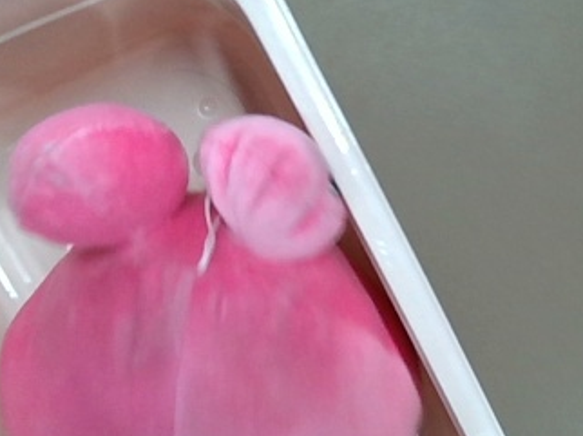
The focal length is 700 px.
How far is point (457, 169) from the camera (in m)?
0.39
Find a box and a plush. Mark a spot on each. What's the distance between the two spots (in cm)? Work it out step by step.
Box: at (109, 2), depth ≈ 28.6 cm
Plush: at (205, 341), depth ≈ 23.2 cm
Gap across the image ≈ 14.1 cm
Depth gap = 28.6 - 23.2 = 5.4 cm
Distance = √(gap across the image² + depth gap²) = √(14.1² + 5.4²) = 15.1 cm
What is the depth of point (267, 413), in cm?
23.6
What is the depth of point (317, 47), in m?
0.37
